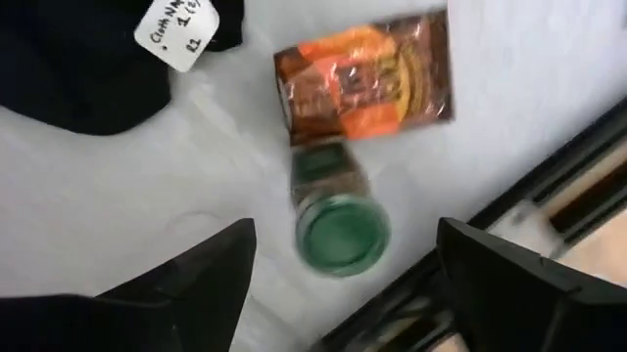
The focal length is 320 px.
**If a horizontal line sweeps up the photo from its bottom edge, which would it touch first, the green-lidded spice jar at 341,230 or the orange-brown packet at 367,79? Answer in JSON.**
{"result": "the green-lidded spice jar"}

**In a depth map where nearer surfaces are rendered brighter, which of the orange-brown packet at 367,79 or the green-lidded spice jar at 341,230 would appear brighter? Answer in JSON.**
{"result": "the green-lidded spice jar"}

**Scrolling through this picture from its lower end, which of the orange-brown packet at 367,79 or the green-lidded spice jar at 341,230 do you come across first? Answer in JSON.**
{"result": "the green-lidded spice jar"}

